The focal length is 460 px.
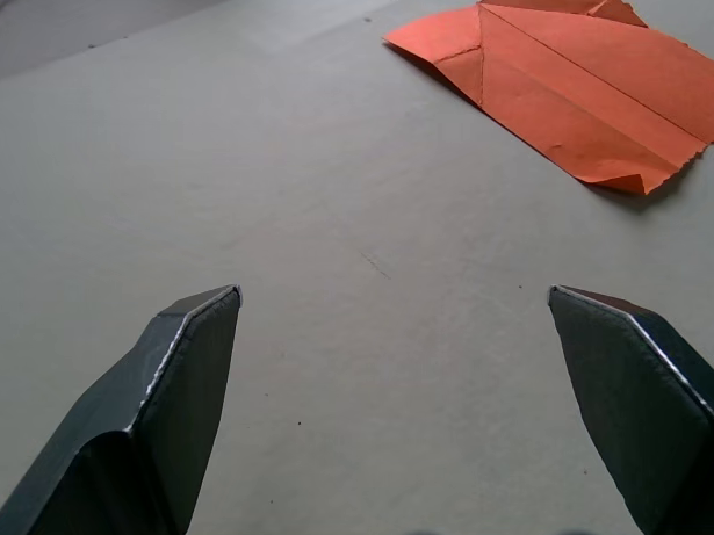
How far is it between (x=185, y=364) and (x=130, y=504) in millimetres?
20

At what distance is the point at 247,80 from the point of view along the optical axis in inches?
8.44

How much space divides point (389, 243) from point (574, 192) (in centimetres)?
8.1

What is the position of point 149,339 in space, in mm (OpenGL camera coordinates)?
(-32, -11, -71)

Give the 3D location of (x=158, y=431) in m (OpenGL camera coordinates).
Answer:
(-0.027, -0.022, -0.062)

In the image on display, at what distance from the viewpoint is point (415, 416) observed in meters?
0.13

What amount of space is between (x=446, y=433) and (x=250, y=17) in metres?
0.23

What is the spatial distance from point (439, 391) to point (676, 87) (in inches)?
8.24

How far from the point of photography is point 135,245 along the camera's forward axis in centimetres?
16.1

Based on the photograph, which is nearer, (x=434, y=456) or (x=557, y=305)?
(x=557, y=305)

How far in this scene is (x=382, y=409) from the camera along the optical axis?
13.2 centimetres

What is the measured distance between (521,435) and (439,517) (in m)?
0.03

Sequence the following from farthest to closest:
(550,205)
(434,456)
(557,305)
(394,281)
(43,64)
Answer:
(43,64) → (550,205) → (394,281) → (434,456) → (557,305)

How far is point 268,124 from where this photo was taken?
0.651 ft

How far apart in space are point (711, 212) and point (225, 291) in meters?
0.19

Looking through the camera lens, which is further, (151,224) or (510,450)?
(151,224)

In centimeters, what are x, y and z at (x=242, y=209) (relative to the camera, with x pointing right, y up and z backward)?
(-4.3, 2.2, -17.2)

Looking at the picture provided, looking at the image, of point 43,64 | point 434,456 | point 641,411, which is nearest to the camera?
point 641,411

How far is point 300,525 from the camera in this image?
111 mm

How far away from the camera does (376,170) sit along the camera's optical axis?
18.6 centimetres

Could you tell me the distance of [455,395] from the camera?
136 millimetres

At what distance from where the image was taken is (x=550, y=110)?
0.21 m

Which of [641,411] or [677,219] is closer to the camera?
[641,411]
